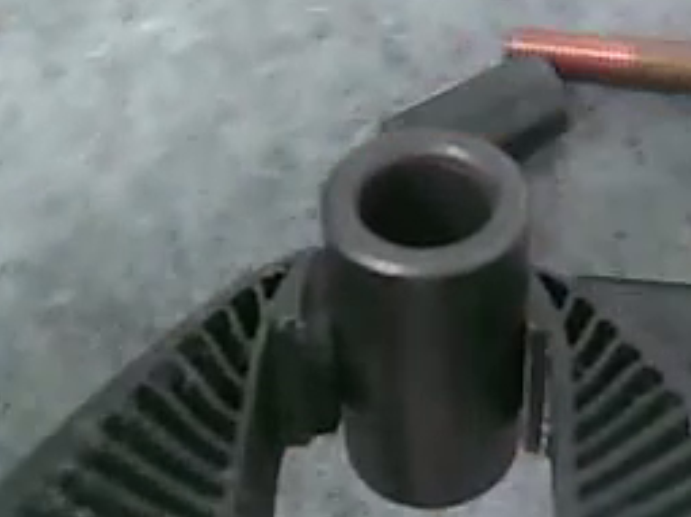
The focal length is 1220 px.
### Work out how far the black sleeve located at (x=421, y=347) is from the camera's viewpoint. Tell me briefly.
Approximately 4.5 inches.

### Does the black sleeve located at (x=421, y=347) measure less than 0.4 inches from side to side?
No.

### how long is the thing, the black sleeve located at (x=421, y=347)
Tell me briefly.
1.6 inches end to end.

